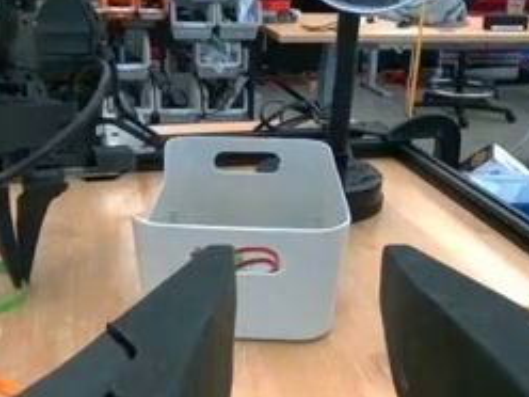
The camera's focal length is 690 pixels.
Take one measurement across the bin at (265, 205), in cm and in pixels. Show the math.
Real size ≈ 12.7 cm
Edge pixels: (135, 234), (346, 241)
Size in pixels = sqrt((346 - 135)^2 + (241 - 234)^2) = 211 px
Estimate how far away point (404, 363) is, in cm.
9.4
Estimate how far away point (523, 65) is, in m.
4.594
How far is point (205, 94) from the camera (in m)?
2.483
